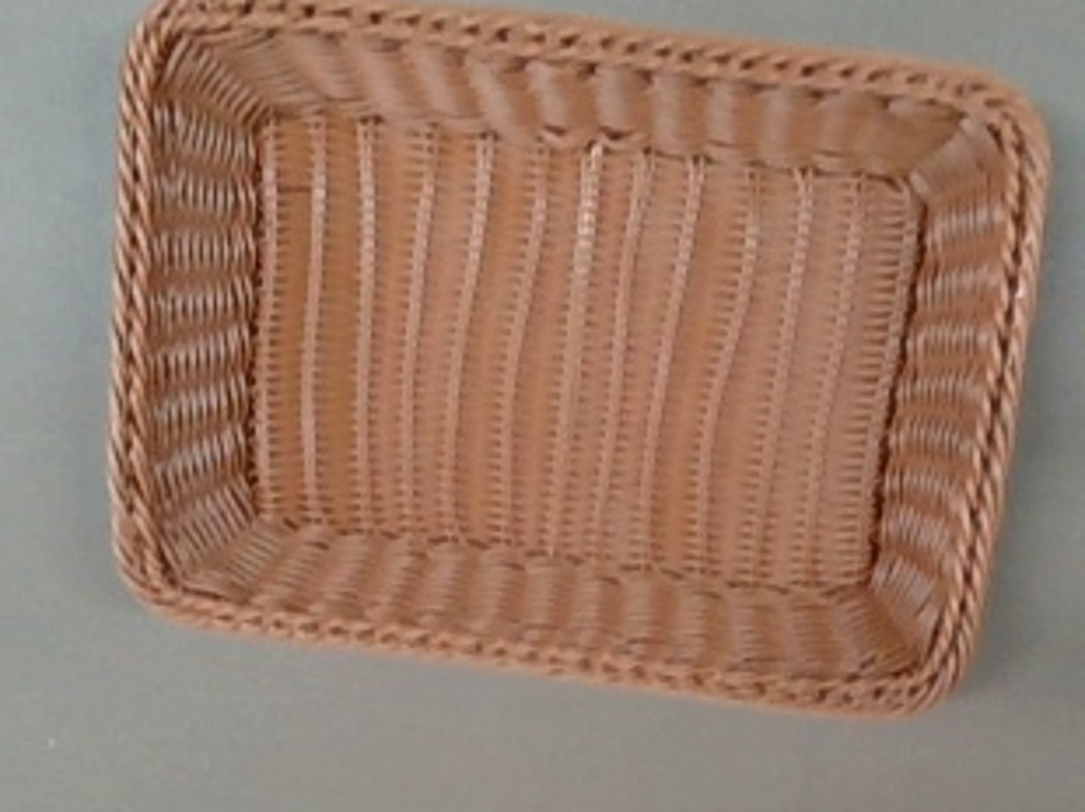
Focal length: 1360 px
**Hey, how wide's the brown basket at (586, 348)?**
roughly 23.7 centimeters

